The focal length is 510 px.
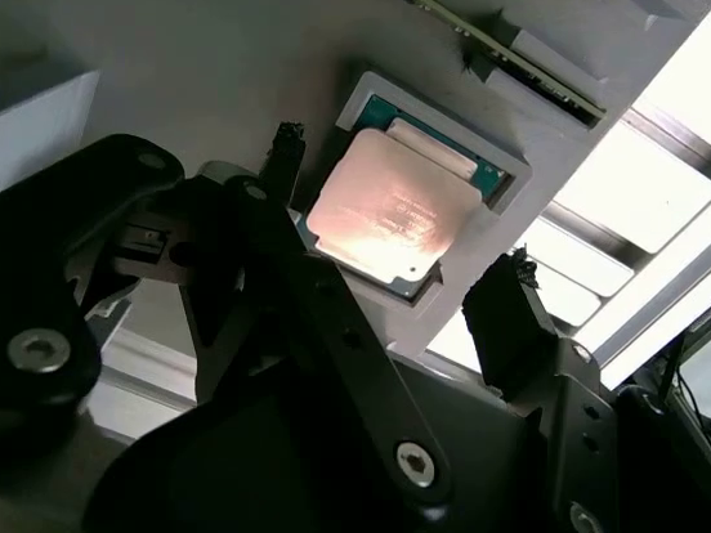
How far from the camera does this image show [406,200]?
15.2 centimetres

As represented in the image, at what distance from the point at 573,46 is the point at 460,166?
46mm

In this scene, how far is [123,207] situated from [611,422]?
0.312ft

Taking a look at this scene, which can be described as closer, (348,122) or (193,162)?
(348,122)

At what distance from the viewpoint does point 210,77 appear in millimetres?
148

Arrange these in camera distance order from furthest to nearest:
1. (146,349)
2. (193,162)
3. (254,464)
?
(146,349) → (193,162) → (254,464)

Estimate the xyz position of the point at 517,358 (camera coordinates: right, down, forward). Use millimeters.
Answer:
(39, 22, 123)

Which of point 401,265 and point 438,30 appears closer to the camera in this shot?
point 438,30

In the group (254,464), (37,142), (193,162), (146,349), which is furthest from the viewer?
(146,349)

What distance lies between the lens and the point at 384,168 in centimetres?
14.7

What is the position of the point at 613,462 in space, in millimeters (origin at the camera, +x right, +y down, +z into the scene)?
(42, 32, 83)

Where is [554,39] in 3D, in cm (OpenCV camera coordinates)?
(5.6, -6.3, 13.9)

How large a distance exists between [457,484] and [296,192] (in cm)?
11.5

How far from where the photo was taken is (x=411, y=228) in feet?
0.514

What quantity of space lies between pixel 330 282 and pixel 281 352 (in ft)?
0.049

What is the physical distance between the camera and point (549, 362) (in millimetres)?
111

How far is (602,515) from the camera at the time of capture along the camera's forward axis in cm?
6.9

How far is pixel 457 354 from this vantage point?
21.3 cm

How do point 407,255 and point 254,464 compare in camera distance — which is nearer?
point 254,464

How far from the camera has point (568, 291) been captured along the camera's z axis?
19.5 cm

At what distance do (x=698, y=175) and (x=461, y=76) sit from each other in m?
0.091

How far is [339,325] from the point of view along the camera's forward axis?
3.16 inches

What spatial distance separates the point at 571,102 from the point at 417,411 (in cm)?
9.4
